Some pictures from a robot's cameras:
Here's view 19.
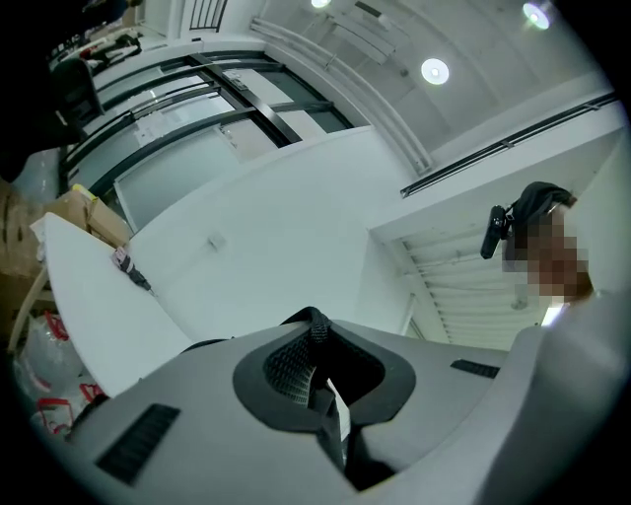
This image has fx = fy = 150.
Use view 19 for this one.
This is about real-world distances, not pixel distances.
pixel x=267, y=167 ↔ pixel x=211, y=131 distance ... 3.9 ft
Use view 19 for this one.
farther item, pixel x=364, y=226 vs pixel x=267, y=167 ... pixel x=364, y=226
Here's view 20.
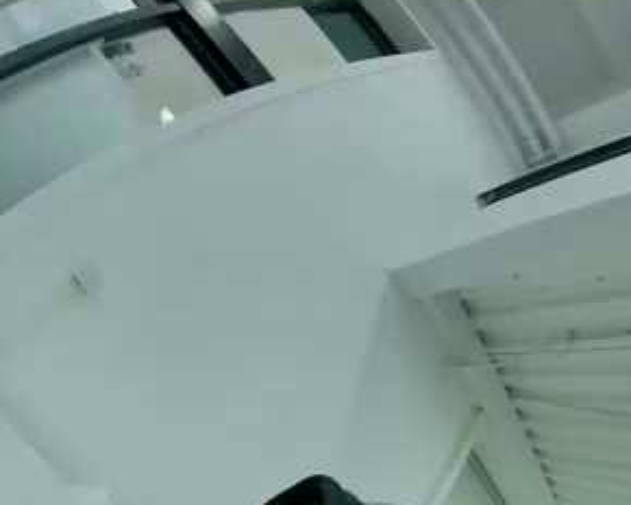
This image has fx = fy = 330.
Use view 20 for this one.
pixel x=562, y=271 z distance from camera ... 4.1 ft
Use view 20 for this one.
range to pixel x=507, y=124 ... 10.0 ft
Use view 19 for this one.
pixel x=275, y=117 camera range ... 5.4 ft
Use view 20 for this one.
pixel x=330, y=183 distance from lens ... 6.0 ft
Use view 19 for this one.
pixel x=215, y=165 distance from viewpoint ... 4.2 ft
